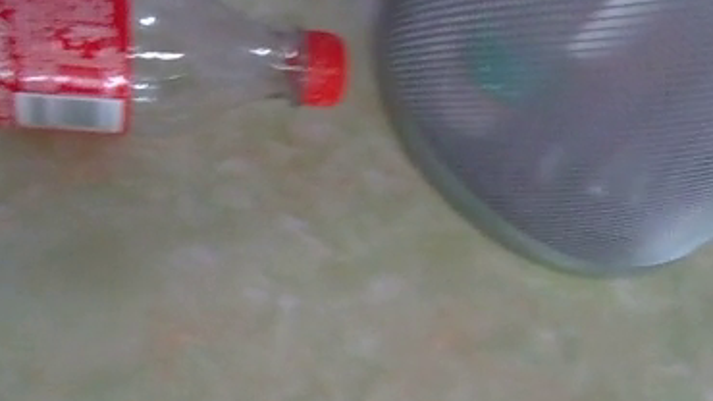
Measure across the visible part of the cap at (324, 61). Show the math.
True size ≈ 2.8 cm
Endpoints: (324, 31), (324, 105)
Apparent size = 105 - 31 = 74 px
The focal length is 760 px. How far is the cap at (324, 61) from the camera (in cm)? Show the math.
Depth = focal length * true size / apparent size = 760 * 2.8 / 74 = 28.8 cm
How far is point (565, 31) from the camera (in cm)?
24.4
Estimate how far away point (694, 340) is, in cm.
38.1
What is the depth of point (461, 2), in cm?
28.2
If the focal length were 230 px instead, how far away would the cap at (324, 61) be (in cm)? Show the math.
Depth = focal length * true size / apparent size = 230 * 2.8 / 74 = 8.7 cm
